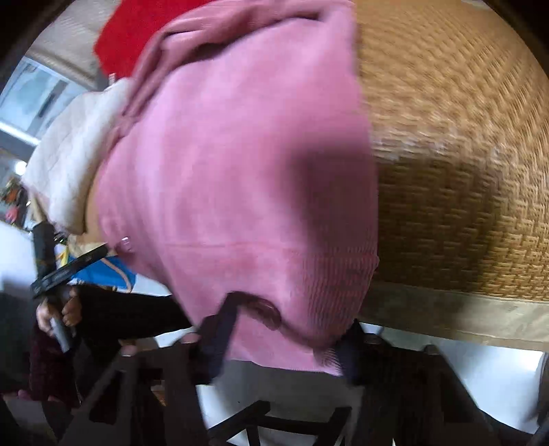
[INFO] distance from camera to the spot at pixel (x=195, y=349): 6.9 cm
